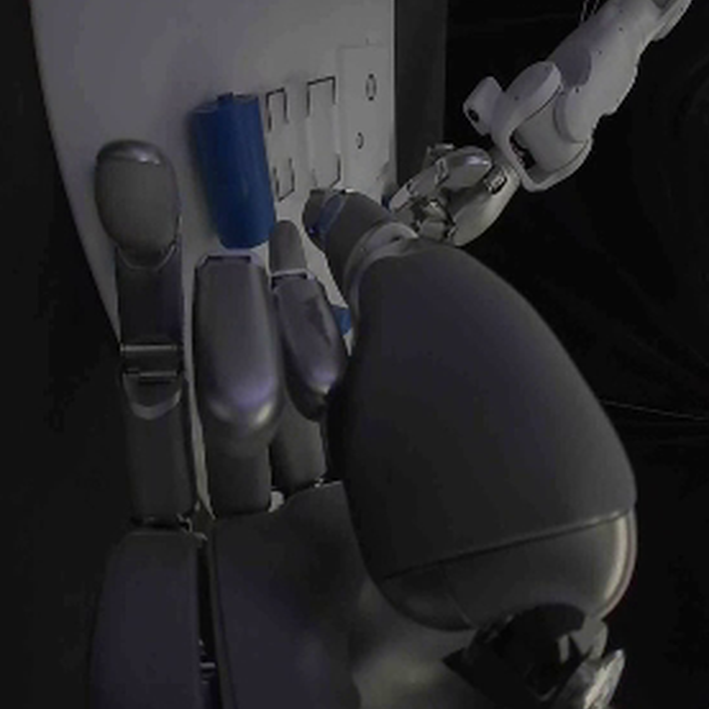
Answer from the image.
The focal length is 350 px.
Can you tell how far the surface at (549, 300) is from the camera, in centimeters?
91.7

Say which is nearer to the lens: the surface at (648, 213) or the surface at (149, 16).
surface at (149, 16)

Range to the surface at (682, 157), in centimeters?
69.2

does the surface at (98, 78) sit further than 6 cm away from the lens
yes

Could you check if the surface at (600, 157) is closer to the camera than 120 cm?
yes

I'd like the distance from the camera to the surface at (689, 270). (Unit: centimeters)
73.5

Calculate the distance from the surface at (149, 16) to the surface at (682, 157). (Unit: centimeters)
131.5

